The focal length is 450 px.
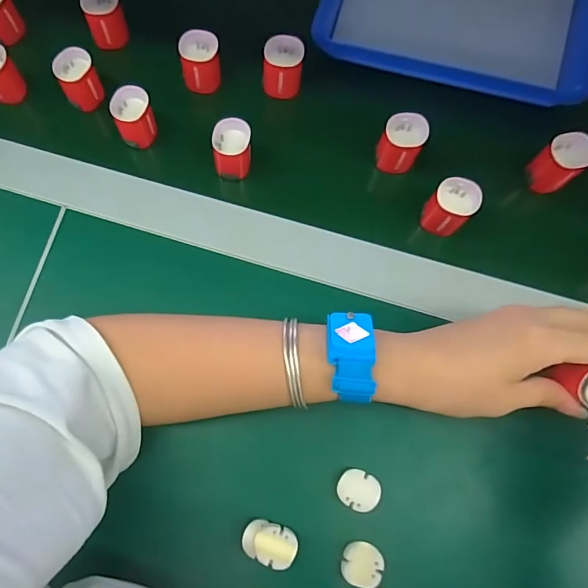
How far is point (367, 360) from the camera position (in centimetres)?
26.4

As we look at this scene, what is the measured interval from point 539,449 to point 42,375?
32.6cm

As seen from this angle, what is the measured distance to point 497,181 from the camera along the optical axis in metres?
0.424

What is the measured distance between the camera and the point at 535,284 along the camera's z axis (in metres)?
0.426

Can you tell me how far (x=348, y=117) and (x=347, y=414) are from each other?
255 millimetres

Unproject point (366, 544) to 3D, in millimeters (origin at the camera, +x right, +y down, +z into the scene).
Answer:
(47, 167, 293)

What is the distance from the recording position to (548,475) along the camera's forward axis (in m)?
0.332

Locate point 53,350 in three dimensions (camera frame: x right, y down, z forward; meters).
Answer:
(-0.131, 0.031, 0.228)

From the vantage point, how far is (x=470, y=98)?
42.1 centimetres

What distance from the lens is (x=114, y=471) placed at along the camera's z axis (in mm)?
253

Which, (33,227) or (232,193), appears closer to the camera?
(33,227)

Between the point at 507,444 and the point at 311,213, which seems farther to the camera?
the point at 311,213

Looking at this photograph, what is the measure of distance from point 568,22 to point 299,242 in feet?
0.978

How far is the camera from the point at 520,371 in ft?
0.874

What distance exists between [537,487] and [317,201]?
0.276m

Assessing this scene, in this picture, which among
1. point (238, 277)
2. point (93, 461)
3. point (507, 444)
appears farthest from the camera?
point (238, 277)

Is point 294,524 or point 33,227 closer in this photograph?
point 294,524

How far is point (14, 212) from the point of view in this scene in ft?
1.106

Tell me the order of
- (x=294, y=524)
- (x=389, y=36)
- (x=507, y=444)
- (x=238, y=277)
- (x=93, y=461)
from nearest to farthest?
(x=93, y=461) < (x=294, y=524) < (x=507, y=444) < (x=238, y=277) < (x=389, y=36)

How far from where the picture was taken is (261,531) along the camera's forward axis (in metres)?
0.282

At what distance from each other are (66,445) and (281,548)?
6.28 inches

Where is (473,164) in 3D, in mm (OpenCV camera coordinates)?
(145, -104, 422)

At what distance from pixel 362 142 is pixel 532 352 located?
237 mm
